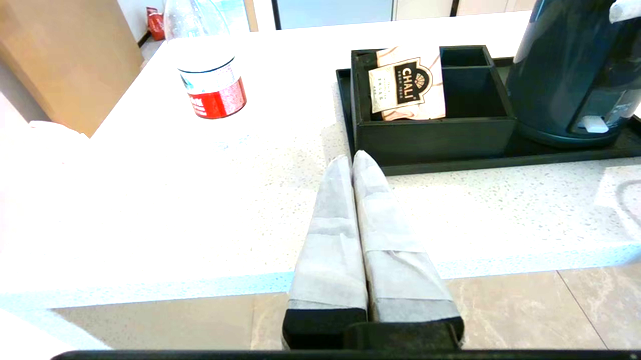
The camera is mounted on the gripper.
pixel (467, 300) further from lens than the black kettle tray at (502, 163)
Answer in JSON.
{"value": true}
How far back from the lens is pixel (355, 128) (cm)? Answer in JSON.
{"value_cm": 34.0}
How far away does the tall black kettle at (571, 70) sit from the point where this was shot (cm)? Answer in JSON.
{"value_cm": 32.4}
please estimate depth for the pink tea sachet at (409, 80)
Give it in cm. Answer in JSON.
{"value_cm": 35.2}
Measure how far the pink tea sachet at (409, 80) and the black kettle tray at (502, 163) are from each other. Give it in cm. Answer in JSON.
{"value_cm": 14.2}
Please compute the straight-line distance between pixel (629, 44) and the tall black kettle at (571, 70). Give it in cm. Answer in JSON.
{"value_cm": 4.4}
